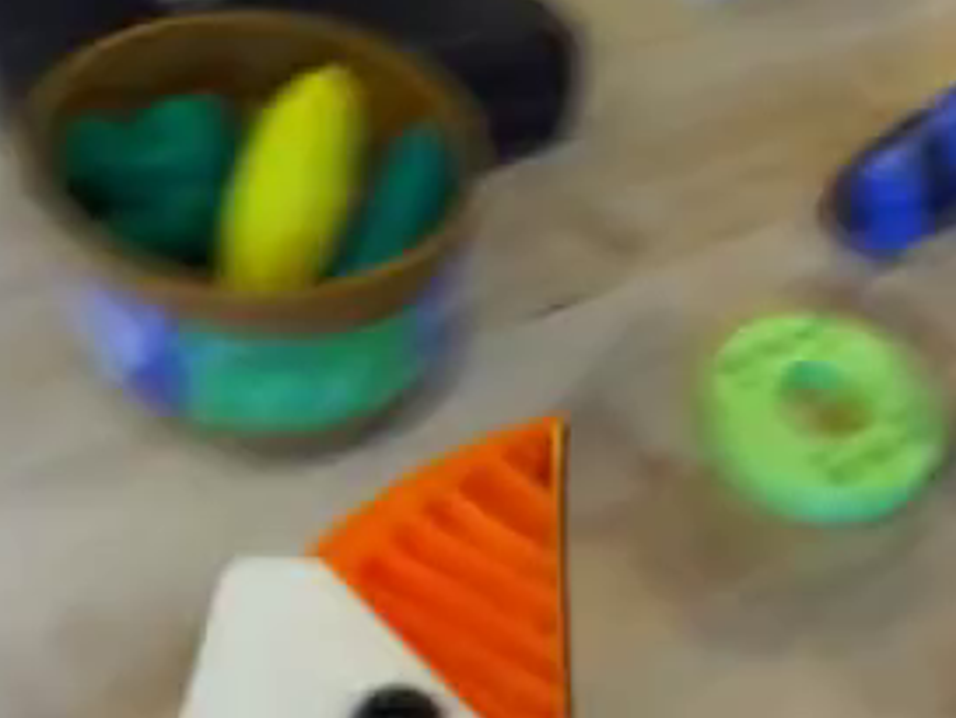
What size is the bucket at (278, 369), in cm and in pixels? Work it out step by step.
Physical size ~ 12.7 cm
Opposite edges: (29, 187), (456, 262)
Apparent size = sqrt((456 - 29)**2 + (262 - 187)**2) = 434 px
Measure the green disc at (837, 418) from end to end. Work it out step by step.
Physical size ~ 9.3 cm
Opposite edges: (705, 418), (947, 418)
Apparent size = 947 - 705 = 242 px
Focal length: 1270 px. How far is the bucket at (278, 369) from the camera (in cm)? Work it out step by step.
Depth = focal length * physical size / apparent size = 1270 * 12.7 / 434 = 37.2 cm
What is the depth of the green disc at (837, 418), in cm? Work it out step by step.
Depth = focal length * physical size / apparent size = 1270 * 9.3 / 242 = 48.8 cm
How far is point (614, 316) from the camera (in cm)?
51.2
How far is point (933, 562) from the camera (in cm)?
45.9
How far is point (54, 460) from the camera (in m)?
0.432
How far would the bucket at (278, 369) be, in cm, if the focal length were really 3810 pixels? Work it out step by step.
Depth = focal length * physical size / apparent size = 3810 * 12.7 / 434 = 111.5 cm
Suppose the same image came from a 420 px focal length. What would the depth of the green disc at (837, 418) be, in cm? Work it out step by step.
Depth = focal length * physical size / apparent size = 420 * 9.3 / 242 = 16.1 cm
